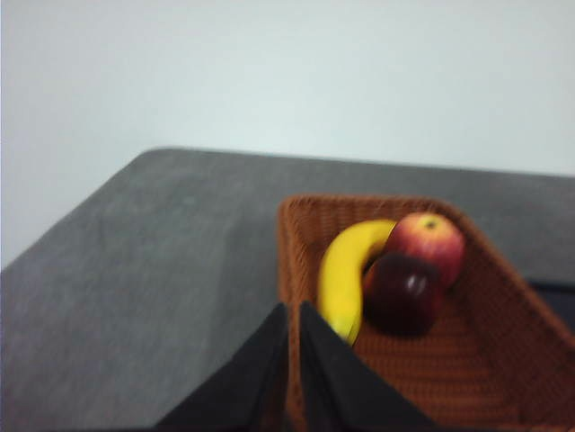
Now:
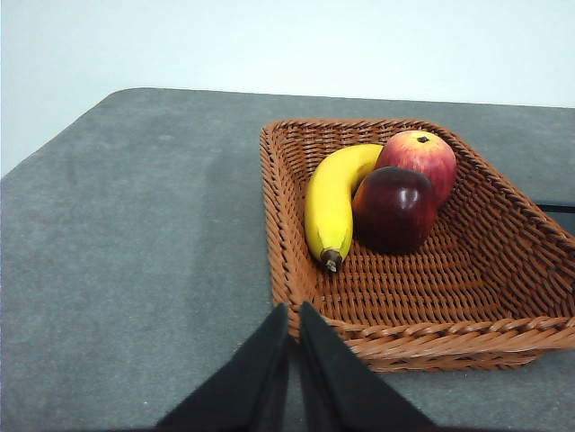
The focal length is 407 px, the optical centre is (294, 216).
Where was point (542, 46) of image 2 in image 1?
[553, 119]
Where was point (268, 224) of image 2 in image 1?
hidden
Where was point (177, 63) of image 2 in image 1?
[204, 127]
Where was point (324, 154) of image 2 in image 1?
[338, 229]
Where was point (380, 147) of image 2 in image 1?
[392, 224]
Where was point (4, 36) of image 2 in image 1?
[47, 98]
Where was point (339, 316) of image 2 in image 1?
hidden
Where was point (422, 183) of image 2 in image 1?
[429, 271]
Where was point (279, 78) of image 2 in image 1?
[299, 143]
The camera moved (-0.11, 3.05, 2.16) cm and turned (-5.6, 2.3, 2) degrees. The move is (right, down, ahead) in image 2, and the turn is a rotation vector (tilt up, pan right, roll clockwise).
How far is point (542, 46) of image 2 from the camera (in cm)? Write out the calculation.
Same point in image 1: (553, 119)
Lens distortion: small
Corrected for the turn = (553, 119) rotated by (5.6, -2.3, -2) degrees = (534, 70)
Disparity in y = 70 - 46 = 24 px
Pixels from centre = 70 - 216 = -146 px
Depth = (focal length * move down - pixels from centre * move ahead) / disparity = (407 * 3.05 - (-146) * 2.16) / 24 = (1241.35 - (-315.36)) / 24 = 1556.71 / 24 = 64.9 cm
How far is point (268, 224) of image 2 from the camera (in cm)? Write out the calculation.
Same point in image 1: hidden, so can't triangulate
Estimated depth ~ 25.3 cm
